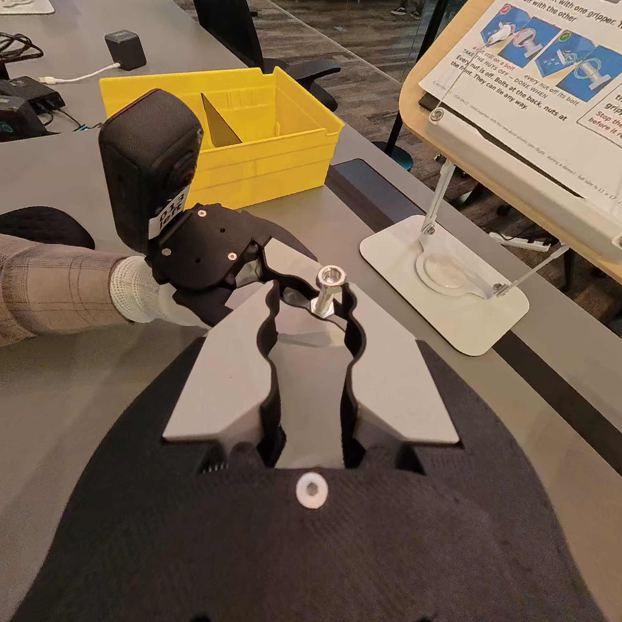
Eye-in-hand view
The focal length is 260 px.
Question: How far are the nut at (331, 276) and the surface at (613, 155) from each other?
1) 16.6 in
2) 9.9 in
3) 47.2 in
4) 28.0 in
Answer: 2)

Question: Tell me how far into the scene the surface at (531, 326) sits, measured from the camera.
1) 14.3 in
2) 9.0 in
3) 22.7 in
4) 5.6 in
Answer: 1)

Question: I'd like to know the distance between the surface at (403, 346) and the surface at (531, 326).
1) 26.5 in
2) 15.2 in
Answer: 2)

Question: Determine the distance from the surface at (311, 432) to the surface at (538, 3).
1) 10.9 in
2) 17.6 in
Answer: 2)

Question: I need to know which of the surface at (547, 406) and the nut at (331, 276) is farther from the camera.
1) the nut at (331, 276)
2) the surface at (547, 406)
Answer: 2)

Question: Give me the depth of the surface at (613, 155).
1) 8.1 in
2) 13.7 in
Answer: 1)

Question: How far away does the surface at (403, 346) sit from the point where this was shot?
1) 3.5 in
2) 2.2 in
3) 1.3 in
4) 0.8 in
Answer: 1)

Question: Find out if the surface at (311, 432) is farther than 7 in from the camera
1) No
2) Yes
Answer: 2)

